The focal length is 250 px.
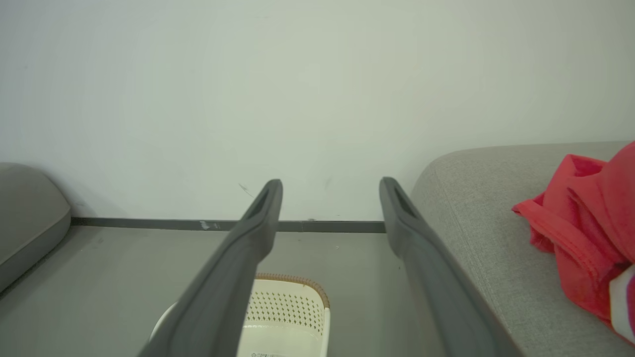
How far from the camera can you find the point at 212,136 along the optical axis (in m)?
0.652

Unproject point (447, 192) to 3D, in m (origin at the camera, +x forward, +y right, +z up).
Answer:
(0.361, 0.191, -0.024)

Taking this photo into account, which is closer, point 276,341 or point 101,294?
point 276,341

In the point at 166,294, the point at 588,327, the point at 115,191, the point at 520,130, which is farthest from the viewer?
the point at 115,191

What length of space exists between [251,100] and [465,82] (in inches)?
17.98

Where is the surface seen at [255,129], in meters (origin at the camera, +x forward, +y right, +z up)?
(0.616, -0.157, 0.119)

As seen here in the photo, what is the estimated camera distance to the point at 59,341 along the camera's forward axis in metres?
0.569

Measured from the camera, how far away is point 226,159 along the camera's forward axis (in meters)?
0.684

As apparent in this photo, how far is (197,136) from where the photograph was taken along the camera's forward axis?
661 millimetres

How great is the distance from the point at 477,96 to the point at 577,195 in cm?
35.9

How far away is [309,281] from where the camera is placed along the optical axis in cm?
46.2

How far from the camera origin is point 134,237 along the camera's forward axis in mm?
880

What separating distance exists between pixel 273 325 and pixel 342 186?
0.369 metres

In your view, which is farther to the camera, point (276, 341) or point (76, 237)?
point (76, 237)

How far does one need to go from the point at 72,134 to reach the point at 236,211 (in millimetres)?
569

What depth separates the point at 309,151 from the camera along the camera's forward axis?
0.624m

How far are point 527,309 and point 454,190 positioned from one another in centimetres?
18.1

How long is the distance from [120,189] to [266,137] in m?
0.622

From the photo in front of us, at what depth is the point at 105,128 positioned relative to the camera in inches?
27.66

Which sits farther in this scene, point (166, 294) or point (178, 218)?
point (178, 218)

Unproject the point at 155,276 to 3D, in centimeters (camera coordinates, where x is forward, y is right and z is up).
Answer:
(71.8, -48.8, -29.9)

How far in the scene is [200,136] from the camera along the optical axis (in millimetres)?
659

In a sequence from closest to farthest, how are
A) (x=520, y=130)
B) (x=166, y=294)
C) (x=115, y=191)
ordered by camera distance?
(x=520, y=130) → (x=166, y=294) → (x=115, y=191)
